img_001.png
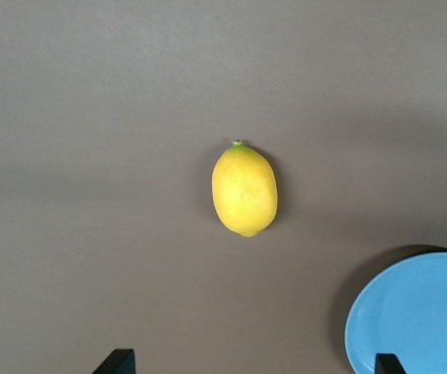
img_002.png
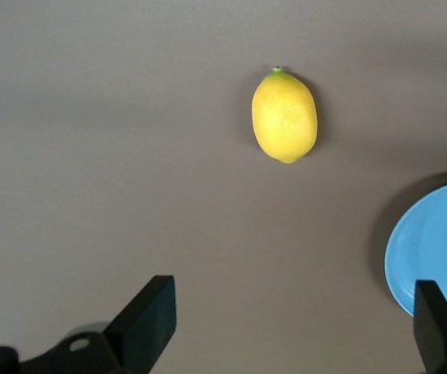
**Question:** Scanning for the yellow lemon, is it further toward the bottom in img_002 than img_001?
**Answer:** no

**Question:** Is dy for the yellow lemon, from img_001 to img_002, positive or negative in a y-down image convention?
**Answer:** negative

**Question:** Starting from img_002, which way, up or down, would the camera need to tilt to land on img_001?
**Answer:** up

